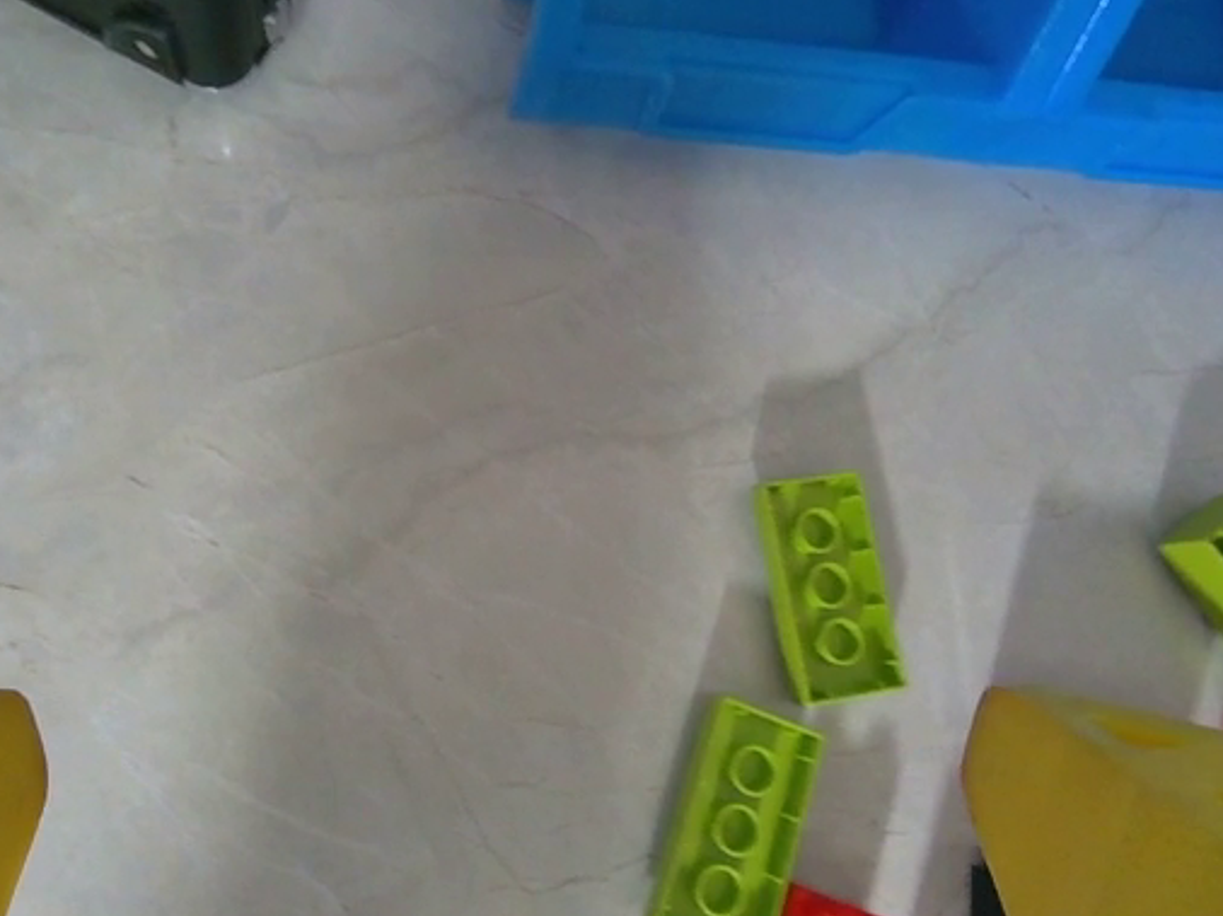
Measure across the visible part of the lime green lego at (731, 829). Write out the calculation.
Actual size ≈ 3.4 cm
Edge pixels: (677, 814), (795, 848)
Size in pixels = √((795 - 677)² + (848 - 814)²) = 123 px
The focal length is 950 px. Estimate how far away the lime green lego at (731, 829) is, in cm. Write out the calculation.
Distance from the camera = focal length × actual size / size in pixels = 950 × 3.4 / 123 = 26.3 cm
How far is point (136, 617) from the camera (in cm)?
25.3
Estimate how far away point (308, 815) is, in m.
0.25
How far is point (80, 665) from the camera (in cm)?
24.8
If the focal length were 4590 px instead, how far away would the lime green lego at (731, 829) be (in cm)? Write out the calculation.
Distance from the camera = focal length × actual size / size in pixels = 4590 × 3.4 / 123 = 126.9 cm
